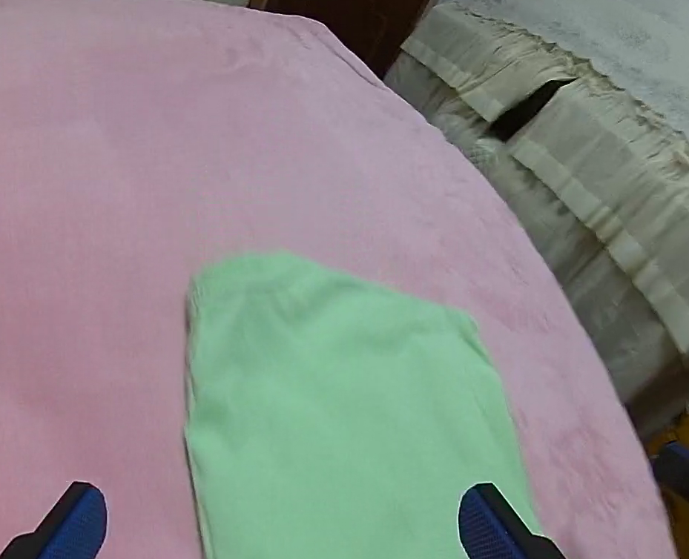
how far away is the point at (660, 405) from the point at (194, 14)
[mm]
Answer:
1438 millimeters.
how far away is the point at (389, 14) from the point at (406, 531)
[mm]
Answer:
2836 millimeters.
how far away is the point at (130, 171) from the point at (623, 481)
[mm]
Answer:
601 millimeters.
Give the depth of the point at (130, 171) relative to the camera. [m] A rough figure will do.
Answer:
0.40 meters.
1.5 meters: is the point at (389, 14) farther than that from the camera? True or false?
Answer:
True.
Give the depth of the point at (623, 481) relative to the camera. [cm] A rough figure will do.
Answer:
40 centimeters.
